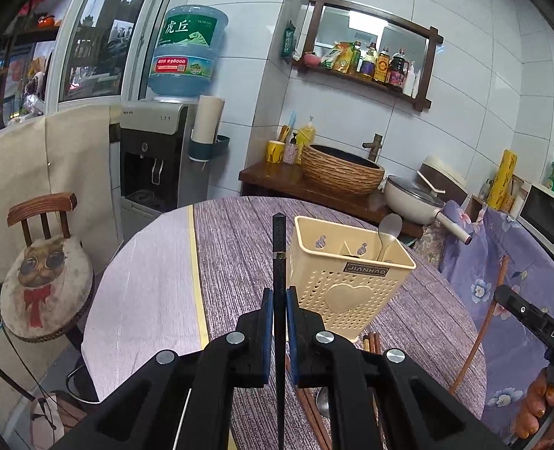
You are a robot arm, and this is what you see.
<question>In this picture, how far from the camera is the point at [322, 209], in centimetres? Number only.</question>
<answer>71.5</answer>
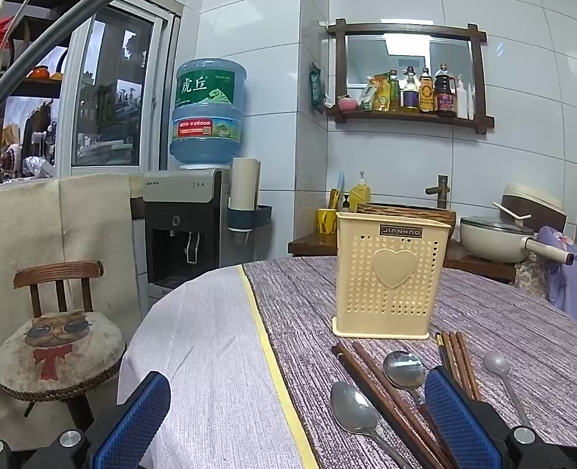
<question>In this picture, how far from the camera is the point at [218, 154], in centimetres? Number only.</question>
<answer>105.9</answer>
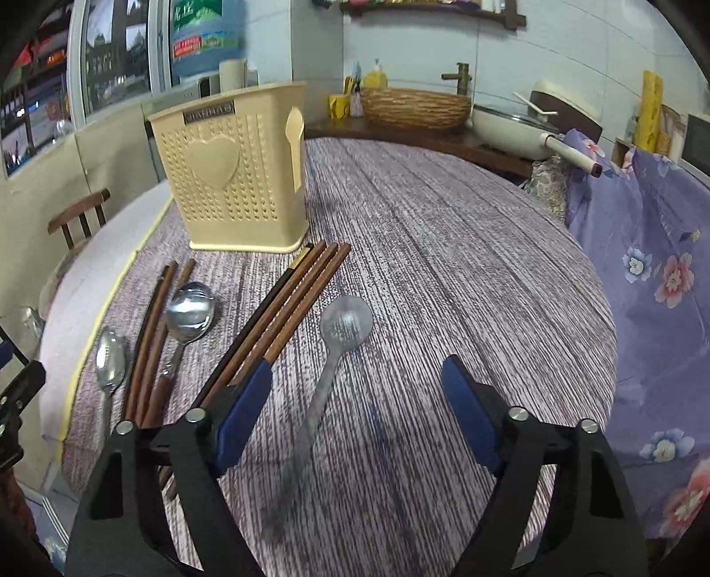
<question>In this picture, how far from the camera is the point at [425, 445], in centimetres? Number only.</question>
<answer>12.7</answer>
